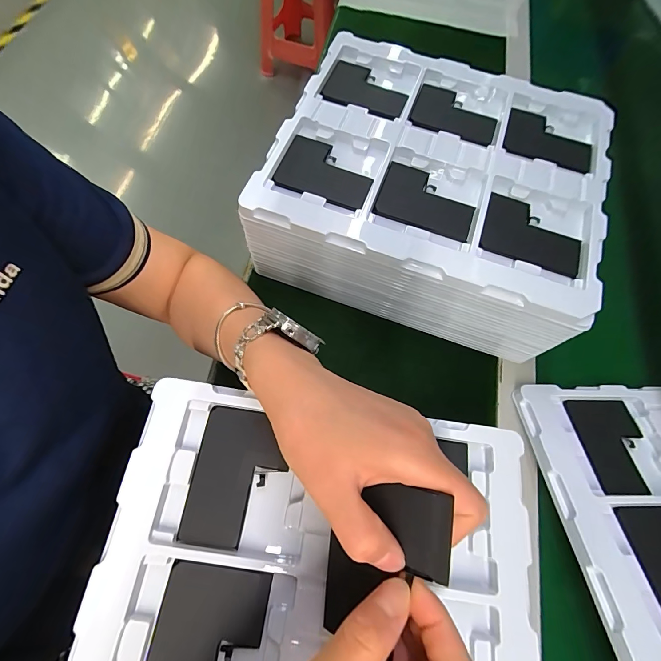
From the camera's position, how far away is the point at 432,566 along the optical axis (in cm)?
16.3

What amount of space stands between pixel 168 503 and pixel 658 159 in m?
1.04

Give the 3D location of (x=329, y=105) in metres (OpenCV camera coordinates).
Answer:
(-0.001, -0.238, 0.368)

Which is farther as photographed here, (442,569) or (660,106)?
(660,106)

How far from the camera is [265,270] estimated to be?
39.8cm

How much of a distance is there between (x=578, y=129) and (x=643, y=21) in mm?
749

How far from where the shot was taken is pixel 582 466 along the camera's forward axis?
1.044 feet

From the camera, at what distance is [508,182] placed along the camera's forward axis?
1.103 feet

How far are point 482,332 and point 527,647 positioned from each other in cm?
23.7

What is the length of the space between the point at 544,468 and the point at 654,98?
765 mm

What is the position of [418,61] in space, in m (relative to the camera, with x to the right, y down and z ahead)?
(0.100, -0.306, 0.398)

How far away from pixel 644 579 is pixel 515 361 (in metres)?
0.20

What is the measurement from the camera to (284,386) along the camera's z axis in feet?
0.65

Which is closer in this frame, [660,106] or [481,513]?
[481,513]

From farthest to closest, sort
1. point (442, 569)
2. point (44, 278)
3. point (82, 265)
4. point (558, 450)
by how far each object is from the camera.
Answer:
point (558, 450) > point (82, 265) > point (44, 278) > point (442, 569)

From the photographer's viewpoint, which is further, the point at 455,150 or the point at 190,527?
the point at 455,150

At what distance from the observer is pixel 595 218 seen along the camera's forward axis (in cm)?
32.5

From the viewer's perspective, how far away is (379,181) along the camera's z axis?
13.43 inches

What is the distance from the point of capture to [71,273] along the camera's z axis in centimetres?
23.8

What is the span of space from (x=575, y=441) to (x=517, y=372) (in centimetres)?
8.2

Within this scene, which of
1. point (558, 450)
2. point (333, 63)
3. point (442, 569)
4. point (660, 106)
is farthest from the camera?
point (660, 106)

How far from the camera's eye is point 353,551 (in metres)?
0.16

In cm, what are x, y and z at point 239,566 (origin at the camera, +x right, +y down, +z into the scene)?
(-5.8, 15.1, 22.4)
